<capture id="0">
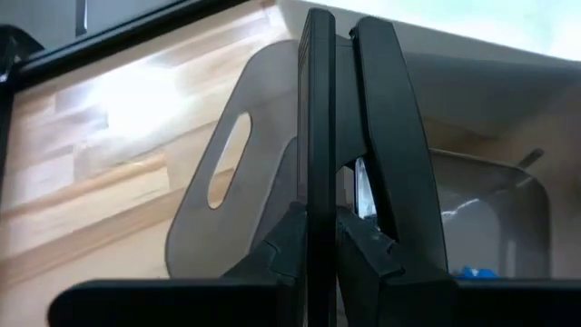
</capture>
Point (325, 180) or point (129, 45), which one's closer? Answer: point (325, 180)
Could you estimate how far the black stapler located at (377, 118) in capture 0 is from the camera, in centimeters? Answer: about 10.9 cm
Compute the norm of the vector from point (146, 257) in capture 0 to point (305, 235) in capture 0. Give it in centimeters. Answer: about 17.5 cm
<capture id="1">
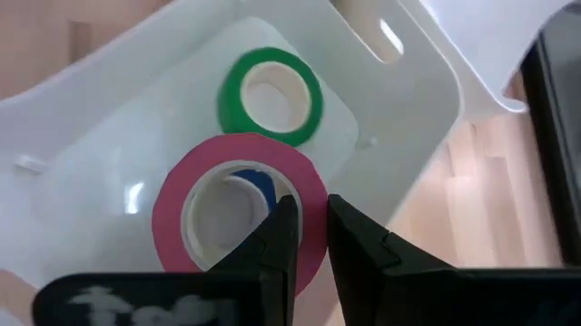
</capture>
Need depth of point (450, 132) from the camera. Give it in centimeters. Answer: about 15.3 cm
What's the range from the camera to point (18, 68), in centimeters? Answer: about 15.1 cm
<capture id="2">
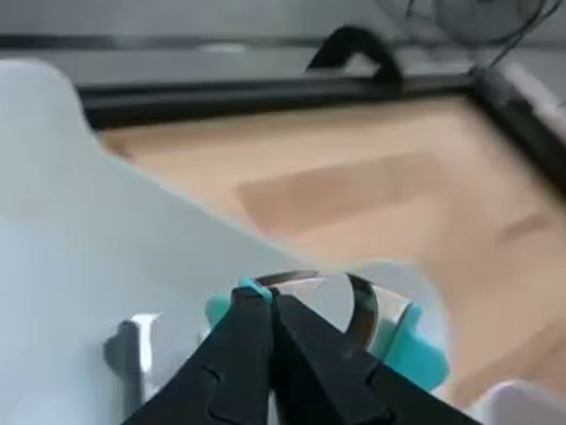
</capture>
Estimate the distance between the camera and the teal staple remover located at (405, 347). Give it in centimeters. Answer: about 12.9 cm
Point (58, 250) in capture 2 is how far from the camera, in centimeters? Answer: about 23.6 cm
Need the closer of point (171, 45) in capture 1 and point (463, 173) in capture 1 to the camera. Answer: point (171, 45) in capture 1
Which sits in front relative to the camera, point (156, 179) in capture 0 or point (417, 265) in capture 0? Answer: point (417, 265) in capture 0
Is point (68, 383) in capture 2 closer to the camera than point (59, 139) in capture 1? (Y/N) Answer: N
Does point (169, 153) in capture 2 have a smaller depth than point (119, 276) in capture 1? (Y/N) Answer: N
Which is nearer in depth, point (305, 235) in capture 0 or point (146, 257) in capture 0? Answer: point (305, 235) in capture 0
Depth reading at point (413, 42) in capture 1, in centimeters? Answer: about 15.8 cm
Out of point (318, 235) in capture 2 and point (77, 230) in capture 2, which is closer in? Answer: point (77, 230) in capture 2
